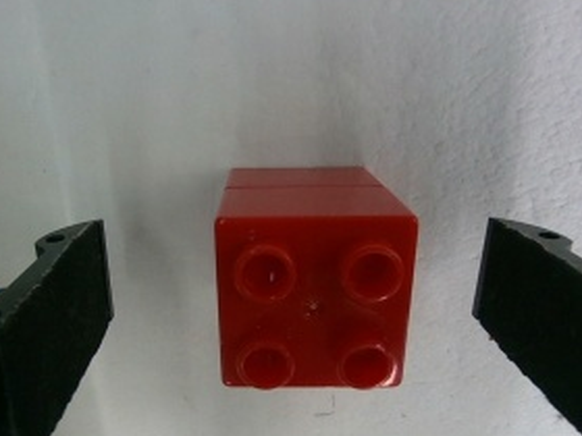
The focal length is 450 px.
* **the point at (531, 142) observed depth (centimetres):** 11
* **the point at (470, 171) observed depth (centimetres):** 11
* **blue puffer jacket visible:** N
